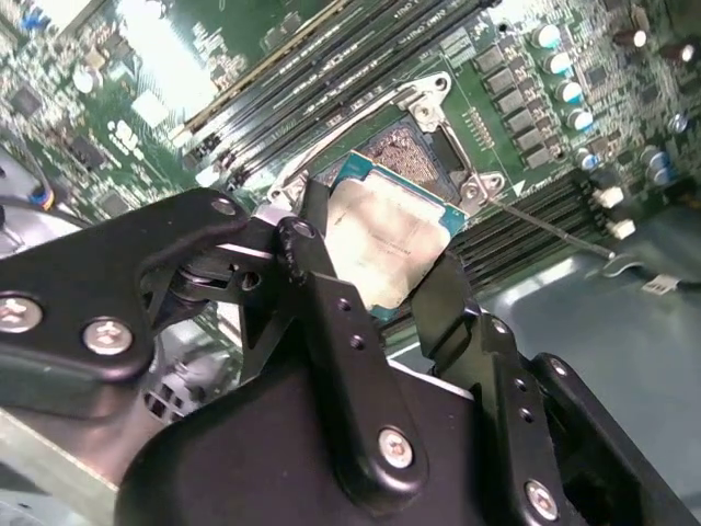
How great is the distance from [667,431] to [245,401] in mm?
161

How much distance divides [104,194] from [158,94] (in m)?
0.063

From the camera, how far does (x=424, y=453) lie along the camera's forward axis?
66mm

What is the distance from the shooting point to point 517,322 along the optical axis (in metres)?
0.232

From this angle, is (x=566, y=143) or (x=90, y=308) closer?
(x=90, y=308)

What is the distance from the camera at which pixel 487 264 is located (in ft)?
0.783

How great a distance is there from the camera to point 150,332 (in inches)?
2.66

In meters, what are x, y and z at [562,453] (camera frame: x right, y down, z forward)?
(0.051, 0.046, 0.103)

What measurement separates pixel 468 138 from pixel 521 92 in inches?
1.17

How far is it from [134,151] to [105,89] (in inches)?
1.17

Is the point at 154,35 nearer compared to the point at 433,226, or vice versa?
the point at 433,226

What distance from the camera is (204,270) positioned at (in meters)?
0.104

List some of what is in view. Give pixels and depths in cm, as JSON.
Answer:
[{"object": "open socket", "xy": [406, 148], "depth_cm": 20.5}, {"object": "green motherboard", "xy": [527, 133], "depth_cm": 19.8}, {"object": "cpu", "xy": [389, 237], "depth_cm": 14.8}]

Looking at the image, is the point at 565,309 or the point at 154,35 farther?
the point at 565,309

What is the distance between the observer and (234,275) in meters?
0.107

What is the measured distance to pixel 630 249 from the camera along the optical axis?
0.723 feet

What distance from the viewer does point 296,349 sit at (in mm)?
91

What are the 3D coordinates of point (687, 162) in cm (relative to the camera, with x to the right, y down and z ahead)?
(16.6, -4.8, 21.0)
